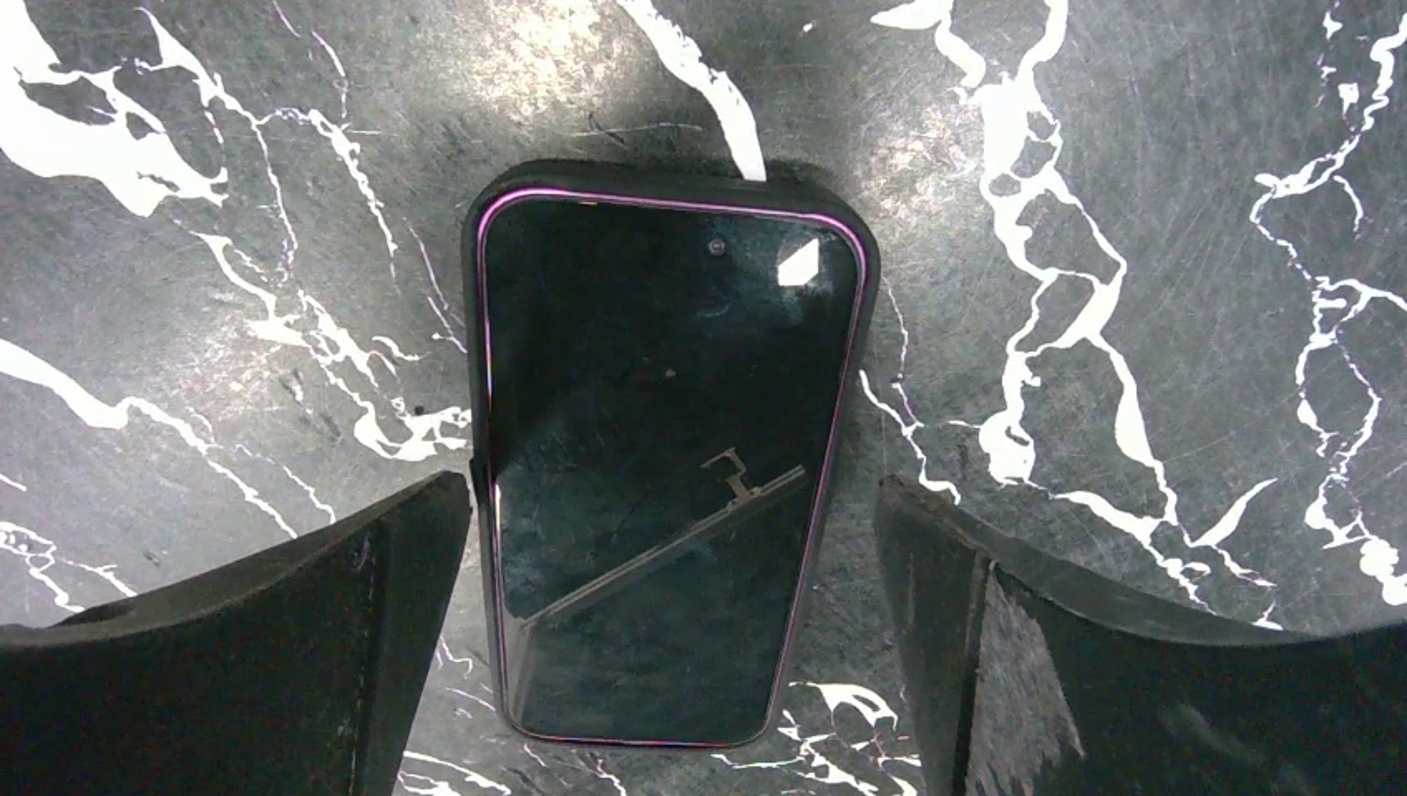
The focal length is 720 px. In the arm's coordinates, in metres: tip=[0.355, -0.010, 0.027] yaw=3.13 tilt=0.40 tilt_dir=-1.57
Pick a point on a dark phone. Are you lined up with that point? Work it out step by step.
Dark phone: at (664, 466)
Where the gripper would land: (667, 481)
Gap right in the image ~ -0.001 m
Gap up in the image ~ 0.003 m
Image right, in the arm's axes = (cos(yaw), sin(yaw)) = (cos(3.13), sin(3.13)) = (-1.000, 0.012)
Image up, in the arm's axes = (-sin(yaw), cos(yaw)) = (-0.012, -1.000)
Move = gap right * image right + gap up * image up = -0.001 * (-1.000, 0.012) + 0.003 * (-0.012, -1.000) = (0.001, -0.003) m
Goal = tip + move = (0.355, -0.010) + (0.001, -0.003) = (0.356, -0.013) m
Distance to move = sqrt(0.001**2 + (-0.003)**2) = 0.003 m
Lined up (within 0.02 m)? 0.003 < 0.02, so yes
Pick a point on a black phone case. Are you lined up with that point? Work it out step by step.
Black phone case: at (664, 181)
Where the gripper would land: (667, 481)
Gap right in the image ~ 0.000 m
Gap up in the image ~ 0.061 m
Image right, in the arm's axes = (cos(yaw), sin(yaw)) = (cos(3.13), sin(3.13)) = (-1.000, 0.012)
Image up, in the arm's axes = (-sin(yaw), cos(yaw)) = (-0.012, -1.000)
Move = gap right * image right + gap up * image up = 0.000 * (-1.000, 0.012) + 0.061 * (-0.012, -1.000) = (-0.001, -0.061) m
Goal = tip + move = (0.355, -0.010) + (-0.001, -0.061) = (0.354, -0.071) m
Distance to move = sqrt((-0.001)**2 + (-0.061)**2) = 0.061 m
Lined up (within 0.02 m)? 0.061 >= 0.02, so no
